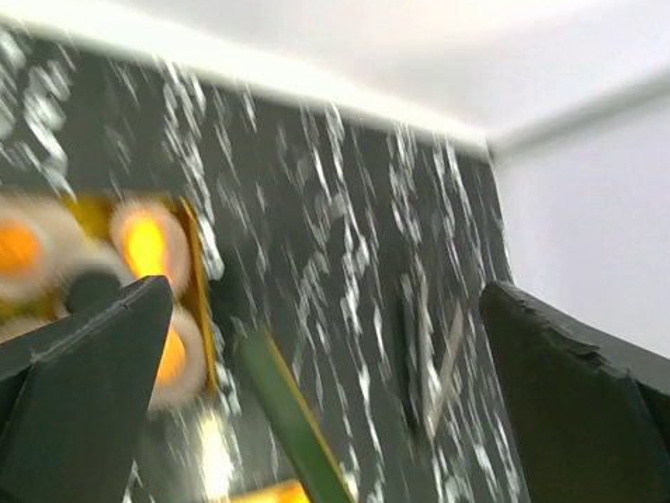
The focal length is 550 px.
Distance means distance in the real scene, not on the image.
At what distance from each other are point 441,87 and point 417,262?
246mm

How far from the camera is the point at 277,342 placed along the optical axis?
572 mm

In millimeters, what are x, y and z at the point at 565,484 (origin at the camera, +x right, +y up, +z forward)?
(43, -43, 103)

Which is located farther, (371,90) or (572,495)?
(371,90)

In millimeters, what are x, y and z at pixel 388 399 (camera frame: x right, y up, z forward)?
(63, -176, 662)

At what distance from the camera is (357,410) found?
62.5 centimetres

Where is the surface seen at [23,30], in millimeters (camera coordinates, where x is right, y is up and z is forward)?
(-271, 192, 462)

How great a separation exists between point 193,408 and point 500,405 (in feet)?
1.634

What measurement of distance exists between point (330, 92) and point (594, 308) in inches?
21.22

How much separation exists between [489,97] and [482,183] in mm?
167

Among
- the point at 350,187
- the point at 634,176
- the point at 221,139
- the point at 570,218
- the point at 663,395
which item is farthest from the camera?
the point at 570,218

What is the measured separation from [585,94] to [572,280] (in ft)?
0.974

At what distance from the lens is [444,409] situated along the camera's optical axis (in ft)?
2.388

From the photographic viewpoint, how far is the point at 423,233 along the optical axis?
2.571 ft

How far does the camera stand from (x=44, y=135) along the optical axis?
0.456 metres

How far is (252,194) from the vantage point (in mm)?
592

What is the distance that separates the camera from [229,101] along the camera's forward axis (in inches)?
23.57

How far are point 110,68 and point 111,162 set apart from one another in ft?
0.315

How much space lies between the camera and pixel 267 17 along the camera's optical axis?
0.544 metres

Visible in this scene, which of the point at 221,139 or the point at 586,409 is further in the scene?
the point at 221,139

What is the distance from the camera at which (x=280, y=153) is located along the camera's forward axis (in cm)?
63.2

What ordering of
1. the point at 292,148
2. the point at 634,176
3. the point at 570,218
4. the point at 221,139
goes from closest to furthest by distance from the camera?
the point at 221,139, the point at 292,148, the point at 634,176, the point at 570,218

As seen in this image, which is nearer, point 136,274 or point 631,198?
point 136,274
